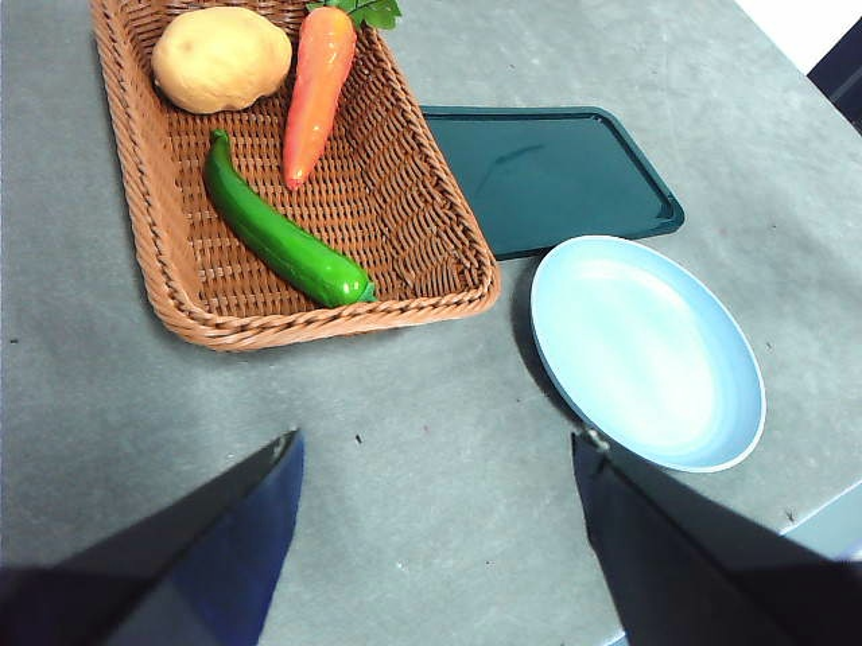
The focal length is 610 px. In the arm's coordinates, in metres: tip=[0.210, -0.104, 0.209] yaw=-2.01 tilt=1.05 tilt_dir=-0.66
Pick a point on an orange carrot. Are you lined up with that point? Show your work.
Orange carrot: at (319, 90)
Where the gripper would land if lowered vertically: (292, 630)
Gap right in the image: about -0.036 m (as if seen from straight overhead; perspective puts the point's pixel right of the landing spot)
Gap up in the image: about 0.320 m
Image right, in the arm's axes = (cos(yaw), sin(yaw)) = (cos(-2.01), sin(-2.01)) = (-0.425, -0.905)
Image up, in the arm's axes = (-sin(yaw), cos(yaw)) = (0.905, -0.425)
Move = gap right * image right + gap up * image up = -0.036 * (-0.425, -0.905) + 0.320 * (0.905, -0.425) = (0.305, -0.103) m
Goal = tip + move = (0.210, -0.104) + (0.305, -0.103) = (0.515, -0.207) m
Length of the move = sqrt(0.305^2 + (-0.103)^2) = 0.322 m
Lined up (within 0.02 m)? 0.322 >= 0.02, so no
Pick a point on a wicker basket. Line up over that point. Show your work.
Wicker basket: at (445, 283)
Where the gripper would land if lowered vertically: (292, 630)
Gap right in the image: about 0.060 m
Gap up in the image: about 0.190 m
Image right, in the arm's axes = (cos(yaw), sin(yaw)) = (cos(-2.01), sin(-2.01)) = (-0.425, -0.905)
Image up, in the arm's axes = (-sin(yaw), cos(yaw)) = (0.905, -0.425)
Move = gap right * image right + gap up * image up = 0.060 * (-0.425, -0.905) + 0.190 * (0.905, -0.425) = (0.146, -0.135) m
Goal = tip + move = (0.210, -0.104) + (0.146, -0.135) = (0.356, -0.239) m
Length of the move = sqrt(0.146^2 + (-0.135)^2) = 0.199 m
Lined up before moving (within 0.02 m)? 0.199 >= 0.02, so no
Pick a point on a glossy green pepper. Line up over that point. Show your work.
Glossy green pepper: at (280, 240)
Where the gripper would land if lowered vertically: (292, 630)
Gap right in the image: about -0.041 m
Gap up in the image: about 0.192 m
Image right, in the arm's axes = (cos(yaw), sin(yaw)) = (cos(-2.01), sin(-2.01)) = (-0.425, -0.905)
Image up, in the arm's axes = (-sin(yaw), cos(yaw)) = (0.905, -0.425)
Move = gap right * image right + gap up * image up = -0.041 * (-0.425, -0.905) + 0.192 * (0.905, -0.425) = (0.191, -0.044) m
Goal = tip + move = (0.210, -0.104) + (0.191, -0.044) = (0.401, -0.148) m
Length of the move = sqrt(0.191^2 + (-0.044)^2) = 0.196 m
Lined up before moving (within 0.02 m)? 0.196 >= 0.02, so no
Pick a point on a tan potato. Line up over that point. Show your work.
Tan potato: at (221, 59)
Where the gripper would land if lowered vertically: (292, 630)
Gap right in the image: about -0.098 m
Gap up in the image: about 0.308 m
Image right, in the arm's axes = (cos(yaw), sin(yaw)) = (cos(-2.01), sin(-2.01)) = (-0.425, -0.905)
Image up, in the arm's axes = (-sin(yaw), cos(yaw)) = (0.905, -0.425)
Move = gap right * image right + gap up * image up = -0.098 * (-0.425, -0.905) + 0.308 * (0.905, -0.425) = (0.320, -0.042) m
Goal = tip + move = (0.210, -0.104) + (0.320, -0.042) = (0.530, -0.146) m
Length of the move = sqrt(0.320^2 + (-0.042)^2) = 0.323 m
Lined up before moving (within 0.02 m)? 0.323 >= 0.02, so no
